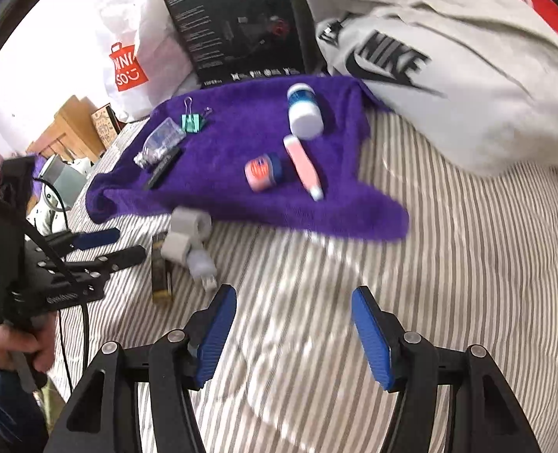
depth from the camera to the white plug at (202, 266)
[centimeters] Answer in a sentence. The range from the camera to the white plug at (202, 266) is 19.4 cm.
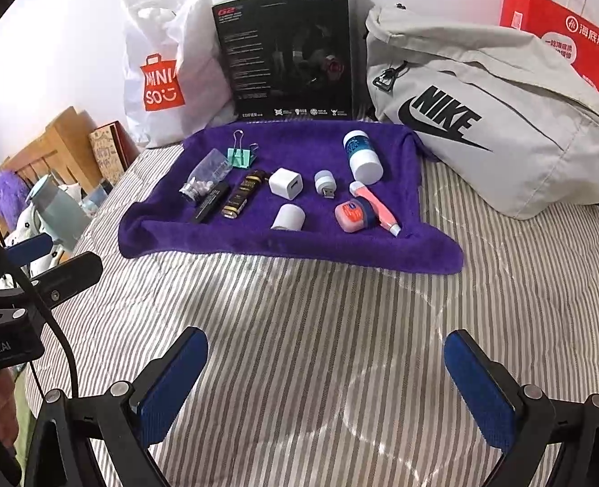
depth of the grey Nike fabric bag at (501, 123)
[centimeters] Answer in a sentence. The range from the camera to the grey Nike fabric bag at (501, 123) is 21.6 cm.
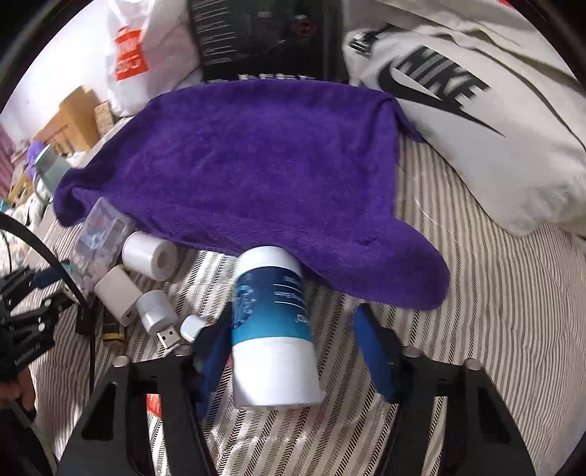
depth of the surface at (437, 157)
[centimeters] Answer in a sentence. The range from the camera to the surface at (437, 157) is 18.9 cm.
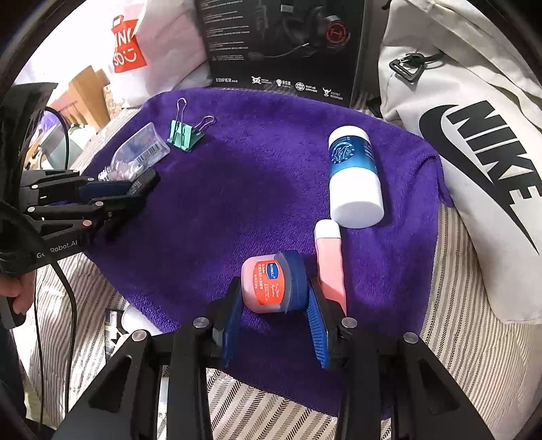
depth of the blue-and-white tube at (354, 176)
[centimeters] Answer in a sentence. The range from the camera to the blue-and-white tube at (354, 176) is 12.1 cm.
